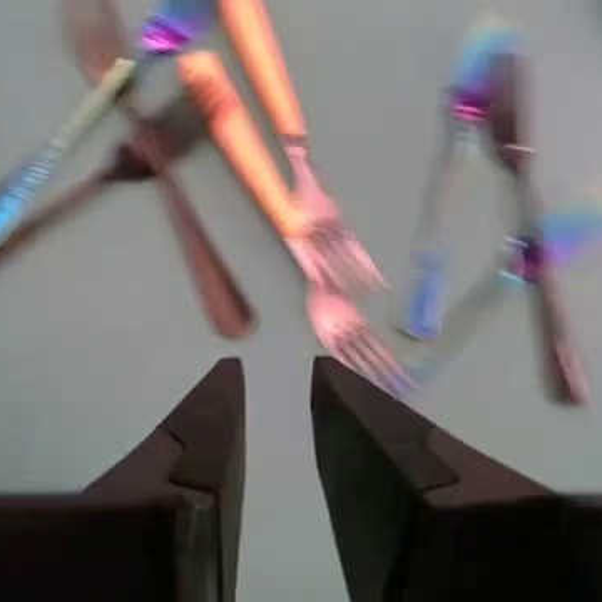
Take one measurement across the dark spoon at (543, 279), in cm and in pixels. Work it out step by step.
Real size ≈ 21.6 cm
Edges: (497, 59), (569, 402)
Size in pixels = sqrt((569 - 497)^2 + (402 - 59)^2) = 350 px
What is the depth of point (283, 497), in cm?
25.0
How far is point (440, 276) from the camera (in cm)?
29.5
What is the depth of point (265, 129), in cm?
29.2
